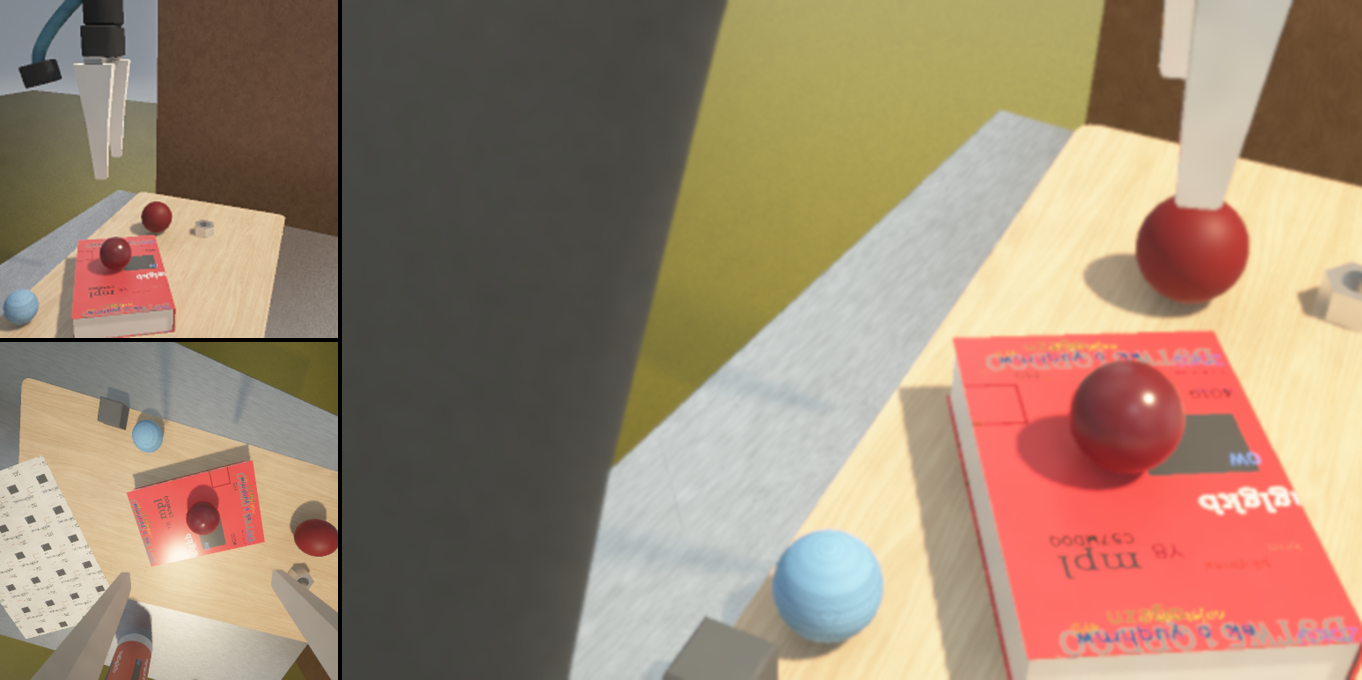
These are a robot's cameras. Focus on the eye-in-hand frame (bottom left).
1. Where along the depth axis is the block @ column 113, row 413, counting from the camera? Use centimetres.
approx. 23.0 cm
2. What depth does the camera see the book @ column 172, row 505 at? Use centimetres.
approx. 24.7 cm
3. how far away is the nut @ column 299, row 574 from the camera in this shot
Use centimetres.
approx. 27.3 cm
